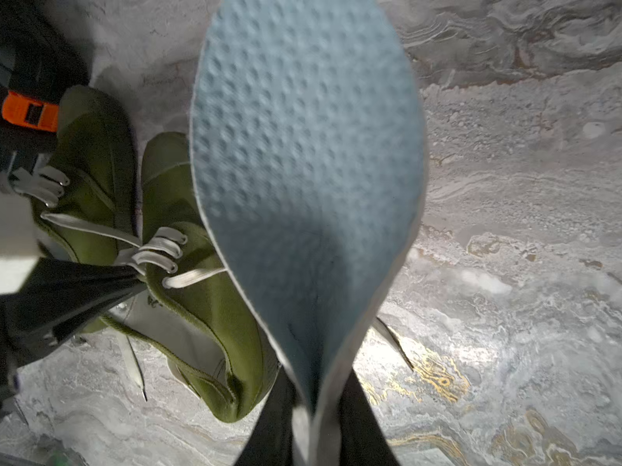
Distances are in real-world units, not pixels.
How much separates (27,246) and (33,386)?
474mm

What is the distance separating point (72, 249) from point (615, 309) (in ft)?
1.519

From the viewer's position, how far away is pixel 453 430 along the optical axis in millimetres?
215

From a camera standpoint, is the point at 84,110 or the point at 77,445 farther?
the point at 77,445

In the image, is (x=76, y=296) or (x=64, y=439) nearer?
(x=76, y=296)

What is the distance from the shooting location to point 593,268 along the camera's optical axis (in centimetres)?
17.2

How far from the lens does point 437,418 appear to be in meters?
0.219

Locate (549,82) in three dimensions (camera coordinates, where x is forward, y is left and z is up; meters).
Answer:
(0.171, -0.163, 0.096)

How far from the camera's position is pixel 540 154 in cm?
17.7

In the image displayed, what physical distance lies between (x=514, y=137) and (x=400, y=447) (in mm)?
255

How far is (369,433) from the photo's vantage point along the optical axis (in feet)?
0.207

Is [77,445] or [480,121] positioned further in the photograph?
[77,445]

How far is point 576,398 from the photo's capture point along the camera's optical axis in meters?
0.182

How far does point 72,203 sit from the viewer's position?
0.278 m

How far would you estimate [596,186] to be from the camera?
167 millimetres

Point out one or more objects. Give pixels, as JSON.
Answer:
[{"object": "light blue dimpled insole", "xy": [304, 160]}]

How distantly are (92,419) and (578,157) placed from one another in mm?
646

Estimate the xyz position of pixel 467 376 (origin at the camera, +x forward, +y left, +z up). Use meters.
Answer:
(0.207, -0.125, -0.107)
